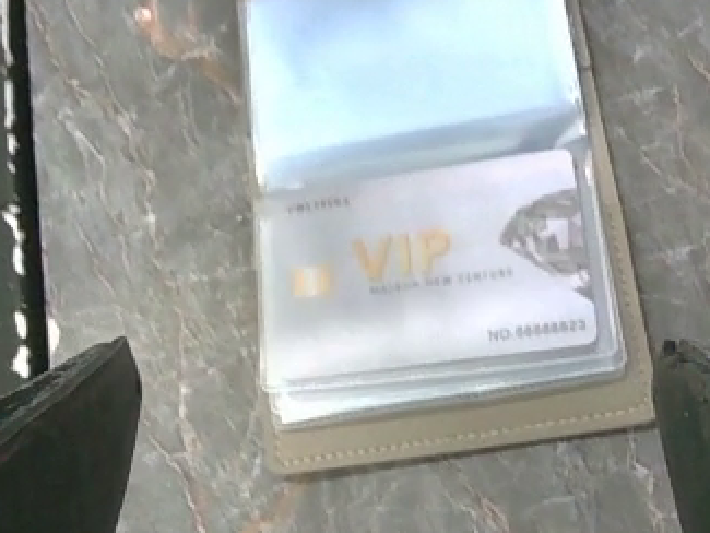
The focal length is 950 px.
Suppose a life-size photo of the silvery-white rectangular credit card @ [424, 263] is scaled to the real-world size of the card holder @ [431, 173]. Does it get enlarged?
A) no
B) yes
B) yes
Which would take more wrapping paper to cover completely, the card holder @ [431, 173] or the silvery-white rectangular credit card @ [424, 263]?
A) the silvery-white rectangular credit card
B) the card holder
B) the card holder
